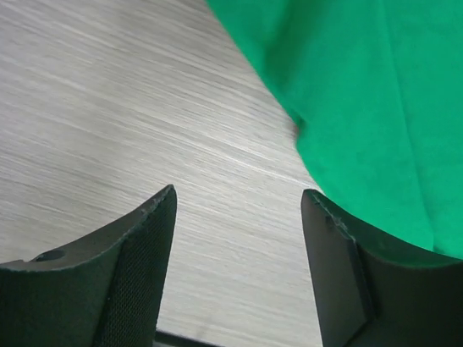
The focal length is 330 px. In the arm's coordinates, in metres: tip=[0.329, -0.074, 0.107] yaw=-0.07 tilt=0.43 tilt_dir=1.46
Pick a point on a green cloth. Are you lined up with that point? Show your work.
Green cloth: at (386, 50)
Where the gripper would land: (239, 121)
Error right in the image ≈ 0.094 m
Error up in the image ≈ 0.050 m
Image right, in the arm's axes = (cos(yaw), sin(yaw)) = (cos(-0.07), sin(-0.07)) = (0.998, -0.070)
Image up, in the arm's axes = (-sin(yaw), cos(yaw)) = (0.070, 0.998)
Move = error right × image right + error up × image up = 0.094 × (0.998, -0.070) + 0.050 × (0.070, 0.998) = (0.097, 0.043) m
Target = tip + move = (0.329, -0.074) + (0.097, 0.043) = (0.426, -0.031) m
Distance to move = √(0.097² + 0.043²) = 0.106 m
Lined up (within 0.02 m)? 0.106 ≥ 0.02, so no
